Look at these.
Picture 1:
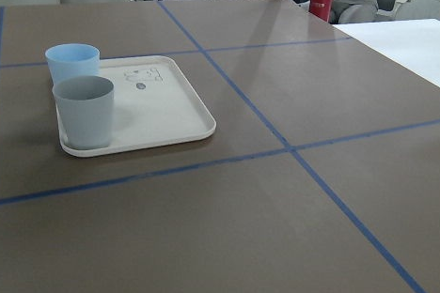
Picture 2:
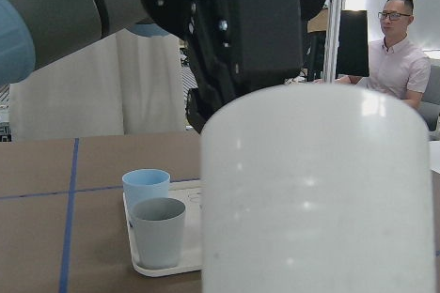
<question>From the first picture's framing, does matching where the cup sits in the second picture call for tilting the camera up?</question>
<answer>yes</answer>
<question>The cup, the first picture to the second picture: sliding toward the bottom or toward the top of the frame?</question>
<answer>toward the bottom</answer>
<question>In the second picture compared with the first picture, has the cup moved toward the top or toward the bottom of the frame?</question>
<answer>toward the bottom</answer>
